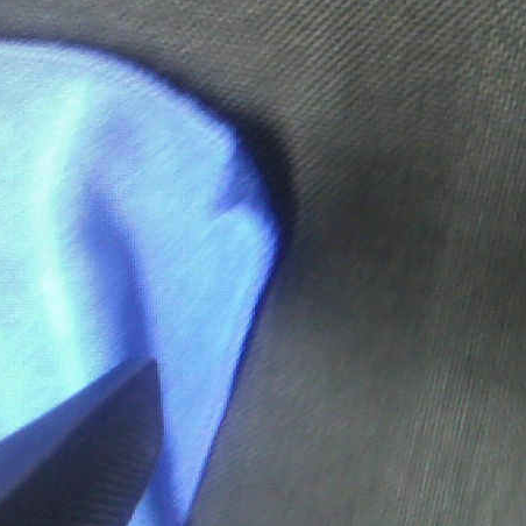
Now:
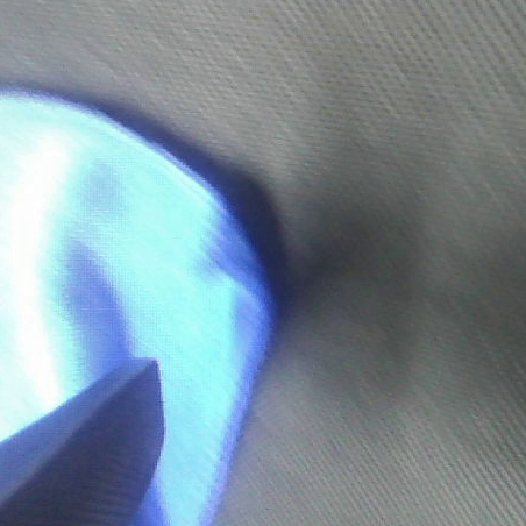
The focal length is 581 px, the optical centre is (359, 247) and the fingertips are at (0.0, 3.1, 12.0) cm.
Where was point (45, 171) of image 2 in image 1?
[62, 122]
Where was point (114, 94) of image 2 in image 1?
[131, 46]
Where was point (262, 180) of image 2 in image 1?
[273, 126]
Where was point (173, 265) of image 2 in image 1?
[186, 208]
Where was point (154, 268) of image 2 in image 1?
[167, 212]
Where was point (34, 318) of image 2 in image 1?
[51, 261]
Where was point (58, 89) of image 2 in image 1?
[75, 41]
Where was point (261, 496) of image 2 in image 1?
[260, 421]
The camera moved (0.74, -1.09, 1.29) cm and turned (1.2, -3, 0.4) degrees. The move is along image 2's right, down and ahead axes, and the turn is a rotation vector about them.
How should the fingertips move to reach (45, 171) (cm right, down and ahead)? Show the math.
In image 1: (62, 122)
Lens distortion: small
With the camera's turn undone = (62, 122) rotated by (-1.2, 3, -0.4) degrees = (100, 140)
Shift in x = 100 − 45 = 55 px
Pixels from centre = 100 − 359 = -259 px
Depth = (focal length × move right − pixels from centre × move ahead) / shift = (581 × 0.74 − (-259) × 1.29) / 55 = (429.94 − (-334.11)) / 55 = 764.05 / 55 = 13.9 cm
Right of the camera = (x − centre x) × depth / focal length = (45 − 359) × 13.9 / 581 = -7.5 cm
Down from the camera = (y − centre y) × depth / focal length = (171 − 247) × 13.9 / 581 = -1.8 cm
From the fingertips = (right, down, depth) − fingertips = (-7.5, -1.8, 13.9) − (0.0, 3.1, 12.0) = (-7.5, -4.9, 1.9) cm
Is that point where the fingertips would close? no
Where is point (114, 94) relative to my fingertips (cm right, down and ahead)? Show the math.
In image 1: (131, 46)
Lens distortion: small
With the camera's turn undone = (131, 46) rotated by (-1.2, 3, -0.4) degrees = (166, 65)
Shift in x = 166 − 114 = 52 px
Pixels from centre = 166 − 359 = -193 px
Depth = (focal length × move right − pixels from centre × move ahead) / shift = (581 × 0.74 − (-193) × 1.29) / 52 = (429.94 − (-248.97)) / 52 = 678.91 / 52 = 13.1 cm
Right of the camera = (x − centre x) × depth / focal length = (114 − 359) × 13.1 / 581 = -5.5 cm
Down from the camera = (y − centre y) × depth / focal length = (94 − 247) × 13.1 / 581 = -3.4 cm
From the fingertips = (right, down, depth) − fingertips = (-5.5, -3.4, 13.1) − (0.0, 3.1, 12.0) = (-5.5, -6.5, 1.1) cm
Is that point where the fingertips would close? no
